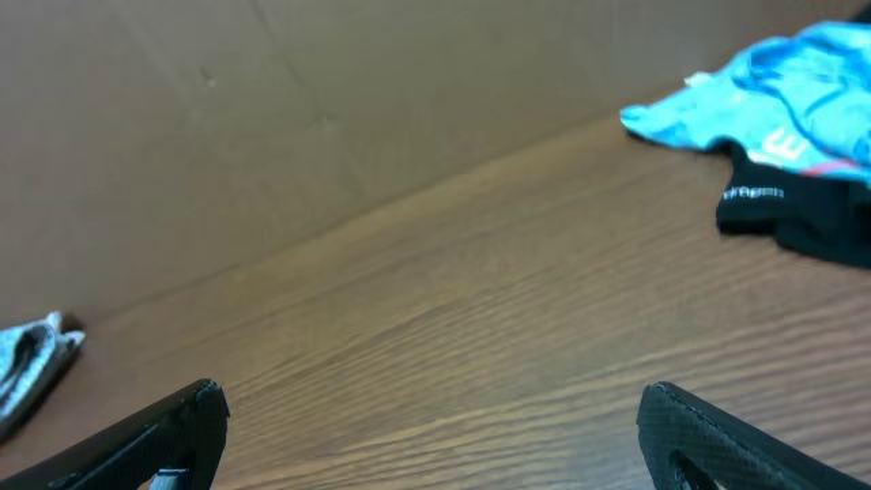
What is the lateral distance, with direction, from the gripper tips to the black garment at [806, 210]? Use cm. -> Estimate: 26.3 cm right.
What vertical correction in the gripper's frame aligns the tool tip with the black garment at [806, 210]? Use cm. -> Go 3.6 cm down.
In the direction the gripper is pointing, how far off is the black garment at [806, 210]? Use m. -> Roughly 0.221 m ahead of the tips.
